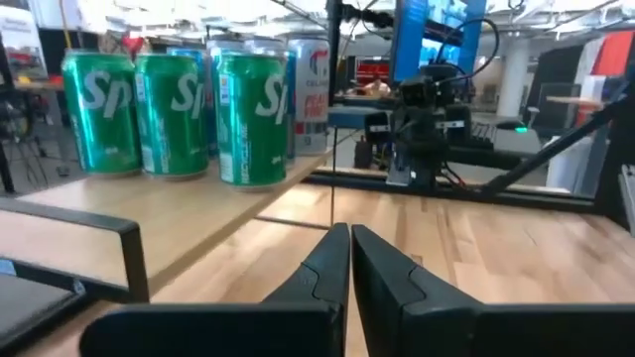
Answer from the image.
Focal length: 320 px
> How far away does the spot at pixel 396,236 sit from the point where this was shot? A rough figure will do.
541 millimeters
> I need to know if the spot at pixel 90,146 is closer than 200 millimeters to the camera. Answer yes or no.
No
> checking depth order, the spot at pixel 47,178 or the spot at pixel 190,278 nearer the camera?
The spot at pixel 190,278
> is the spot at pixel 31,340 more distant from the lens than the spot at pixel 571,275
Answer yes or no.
No
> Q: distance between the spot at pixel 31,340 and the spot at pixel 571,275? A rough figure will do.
638 millimeters
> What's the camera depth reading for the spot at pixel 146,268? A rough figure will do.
180 millimeters
